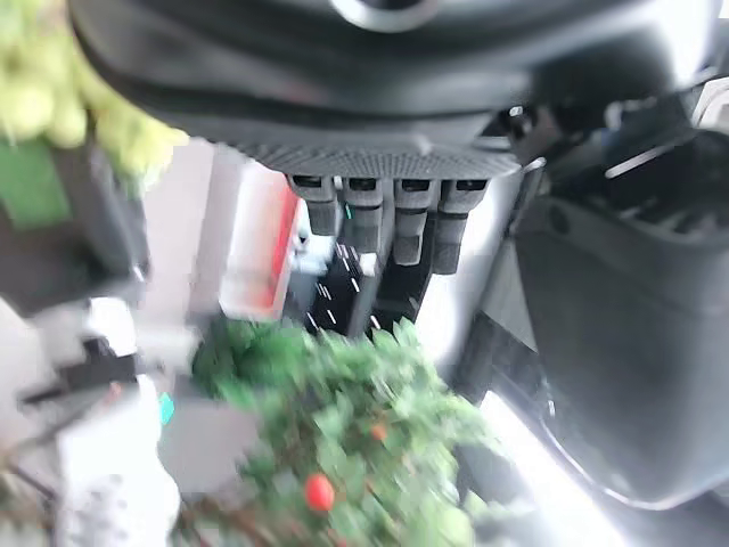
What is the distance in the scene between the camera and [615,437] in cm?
6.9

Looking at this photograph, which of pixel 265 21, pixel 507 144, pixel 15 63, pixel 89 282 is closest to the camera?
pixel 265 21

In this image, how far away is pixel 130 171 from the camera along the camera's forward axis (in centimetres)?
17.3

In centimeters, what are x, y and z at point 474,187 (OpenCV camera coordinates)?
(3.3, -3.4, 11.9)

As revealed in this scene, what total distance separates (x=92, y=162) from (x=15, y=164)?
32 mm

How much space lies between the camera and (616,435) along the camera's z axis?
0.069m

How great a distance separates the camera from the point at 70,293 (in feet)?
0.720

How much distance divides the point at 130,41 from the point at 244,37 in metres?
0.015

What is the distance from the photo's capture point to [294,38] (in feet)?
0.142

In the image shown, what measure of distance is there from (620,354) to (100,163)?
22.3cm

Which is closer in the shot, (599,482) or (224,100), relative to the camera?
(224,100)

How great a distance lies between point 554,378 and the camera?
0.267ft

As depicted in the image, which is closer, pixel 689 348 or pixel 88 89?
pixel 689 348

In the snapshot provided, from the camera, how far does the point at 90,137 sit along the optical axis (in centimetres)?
16.1

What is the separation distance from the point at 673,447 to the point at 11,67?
234 mm

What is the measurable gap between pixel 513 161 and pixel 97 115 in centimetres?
18.2

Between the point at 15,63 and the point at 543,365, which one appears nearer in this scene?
the point at 543,365

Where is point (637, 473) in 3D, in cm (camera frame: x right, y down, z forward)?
(5.2, 3.8, 6.9)

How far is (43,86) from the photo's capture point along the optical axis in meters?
0.133

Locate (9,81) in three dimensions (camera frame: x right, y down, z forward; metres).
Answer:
(-0.141, -0.078, 0.128)

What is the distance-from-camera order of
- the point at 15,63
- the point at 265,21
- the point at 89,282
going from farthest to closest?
the point at 89,282, the point at 15,63, the point at 265,21

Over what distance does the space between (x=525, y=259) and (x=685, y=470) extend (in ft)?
0.159

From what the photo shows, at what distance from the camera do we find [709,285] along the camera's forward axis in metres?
0.048
